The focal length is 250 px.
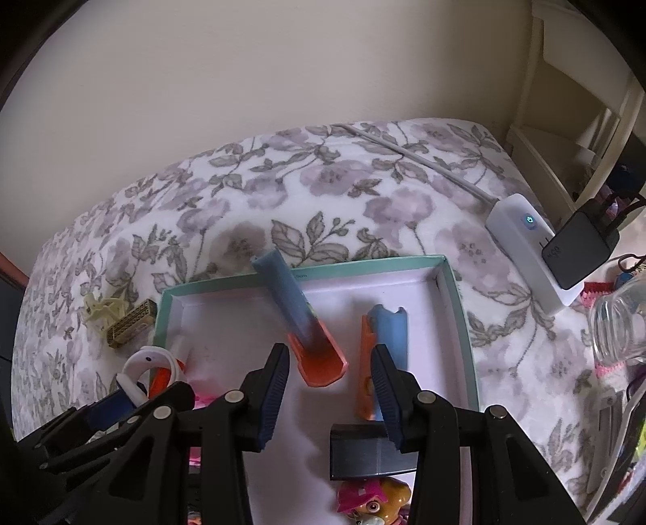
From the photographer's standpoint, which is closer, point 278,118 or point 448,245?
point 448,245

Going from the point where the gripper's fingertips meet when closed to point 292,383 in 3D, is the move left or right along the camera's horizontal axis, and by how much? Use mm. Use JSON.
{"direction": "left", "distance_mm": 26}

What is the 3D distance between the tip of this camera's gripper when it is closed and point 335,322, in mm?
54

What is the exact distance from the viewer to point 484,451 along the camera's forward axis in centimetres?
5.1

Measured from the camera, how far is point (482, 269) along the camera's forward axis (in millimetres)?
185

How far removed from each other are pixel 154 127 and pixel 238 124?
0.155 meters

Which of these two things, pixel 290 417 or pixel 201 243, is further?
pixel 201 243

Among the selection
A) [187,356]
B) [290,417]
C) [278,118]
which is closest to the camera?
[290,417]

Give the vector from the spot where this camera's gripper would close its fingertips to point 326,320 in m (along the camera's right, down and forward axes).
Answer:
(-0.002, -0.010, 0.054)

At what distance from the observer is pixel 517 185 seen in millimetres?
224

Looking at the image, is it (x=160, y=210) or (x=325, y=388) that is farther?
(x=160, y=210)

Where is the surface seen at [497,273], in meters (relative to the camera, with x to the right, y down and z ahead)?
(0.149, -0.010, 0.182)

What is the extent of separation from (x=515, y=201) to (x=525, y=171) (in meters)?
0.216

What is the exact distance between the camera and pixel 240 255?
223 mm

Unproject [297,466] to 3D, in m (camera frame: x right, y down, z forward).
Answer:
(-0.021, 0.127, 0.139)

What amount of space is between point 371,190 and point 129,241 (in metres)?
0.326

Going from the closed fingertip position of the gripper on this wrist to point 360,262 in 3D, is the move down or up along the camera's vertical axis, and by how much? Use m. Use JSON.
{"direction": "up", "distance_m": 0.052}

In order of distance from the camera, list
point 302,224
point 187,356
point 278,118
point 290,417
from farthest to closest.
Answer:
point 278,118
point 302,224
point 187,356
point 290,417

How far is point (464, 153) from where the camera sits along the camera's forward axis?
0.253 meters

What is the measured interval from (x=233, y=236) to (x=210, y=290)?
0.070 meters

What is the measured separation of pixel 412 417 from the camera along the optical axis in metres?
0.069

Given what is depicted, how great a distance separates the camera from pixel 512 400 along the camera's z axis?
13.6 cm

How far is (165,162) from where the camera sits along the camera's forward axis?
0.334 metres

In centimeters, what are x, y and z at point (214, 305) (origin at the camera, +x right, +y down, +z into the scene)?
(-9.8, 1.8, 20.1)

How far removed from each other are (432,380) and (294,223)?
0.181m

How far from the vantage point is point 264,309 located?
0.634 feet

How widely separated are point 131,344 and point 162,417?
0.208 meters
